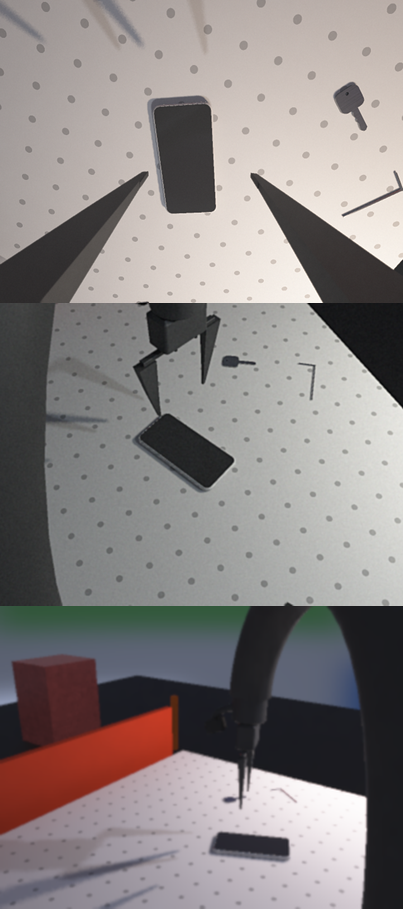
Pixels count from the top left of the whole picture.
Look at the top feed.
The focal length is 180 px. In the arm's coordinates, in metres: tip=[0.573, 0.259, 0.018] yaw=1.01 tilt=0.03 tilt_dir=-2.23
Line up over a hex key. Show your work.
Hex key: pixel (379, 199)
Going straight down, the gripper lands at: (202, 147)
Gap right in the picture: about 0.251 m
Gap up in the picture: about -0.070 m
Picture right, in the arm's axes = (cos(yaw), sin(yaw)) = (cos(1.01), sin(1.01)) = (0.532, 0.847)
Picture up, in the arm's axes = (-sin(yaw), cos(yaw)) = (-0.847, 0.532)
Move = gap right * picture right + gap up * picture up = 0.251 * (0.532, 0.847) + (-0.070) * (-0.847, 0.532) = (0.193, 0.175) m
Goal = tip + move = (0.573, 0.259) + (0.193, 0.175) = (0.766, 0.434) m
Length of the move = sqrt(0.193^2 + 0.175^2) = 0.261 m
Already lined up (within 0.02 m)? 0.261 >= 0.02, so no
